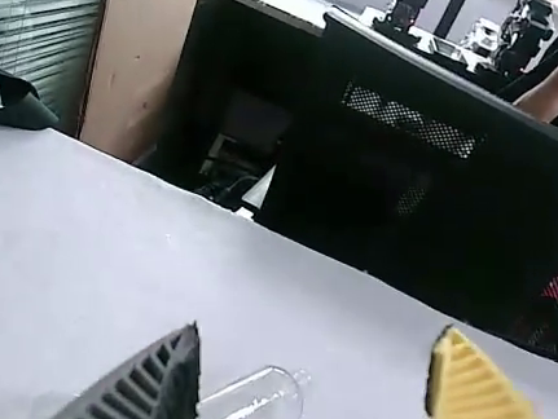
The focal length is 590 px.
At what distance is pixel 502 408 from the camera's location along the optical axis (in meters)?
0.100

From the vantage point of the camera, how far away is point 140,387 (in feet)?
0.315

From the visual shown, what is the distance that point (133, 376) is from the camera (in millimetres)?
98

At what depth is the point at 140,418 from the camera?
0.299 feet
